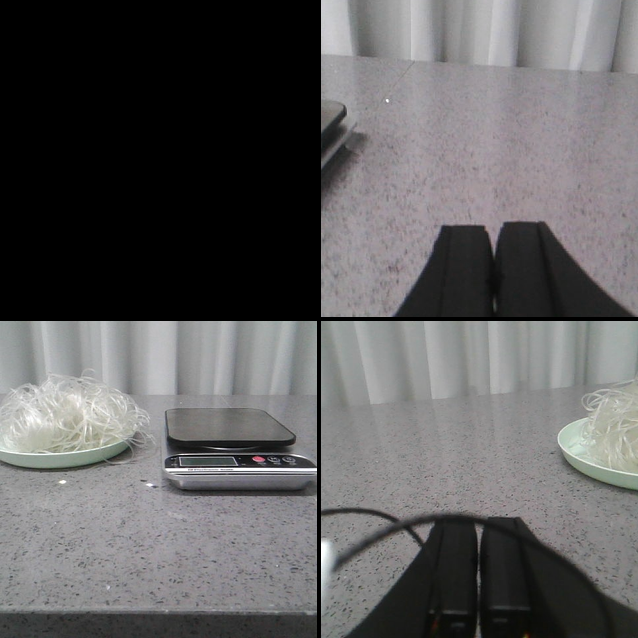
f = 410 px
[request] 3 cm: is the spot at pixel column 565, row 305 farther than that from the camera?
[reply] Yes.
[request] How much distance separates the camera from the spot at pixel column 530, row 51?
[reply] About 70.5 cm.
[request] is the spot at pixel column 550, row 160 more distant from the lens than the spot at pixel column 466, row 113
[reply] No.
